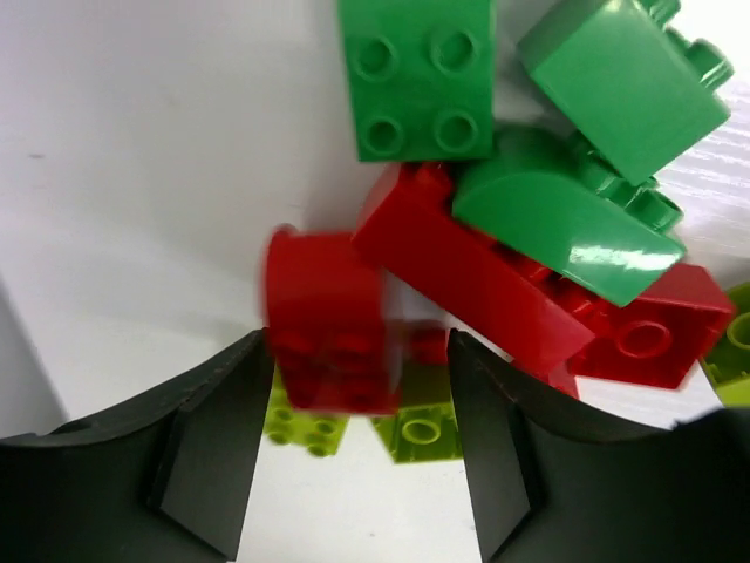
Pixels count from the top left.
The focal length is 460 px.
Operator: Q: lateral offset of the red lego brick @ x=681, y=316 from the end effector's fingertips. I need it in millimeters.
Robot: Right by 84 mm
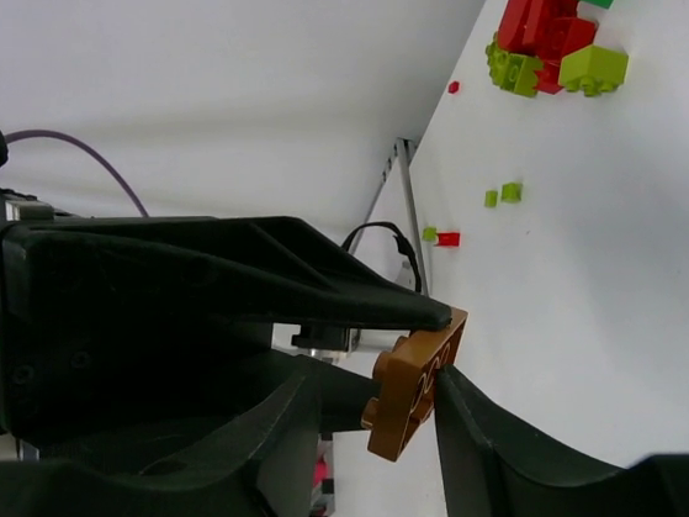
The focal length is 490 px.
Operator: Q: lateral offset of the red lego brick @ x=570, y=35 from the end effector's fingertips. I need it in millimeters.
Robot: Right by 144 mm
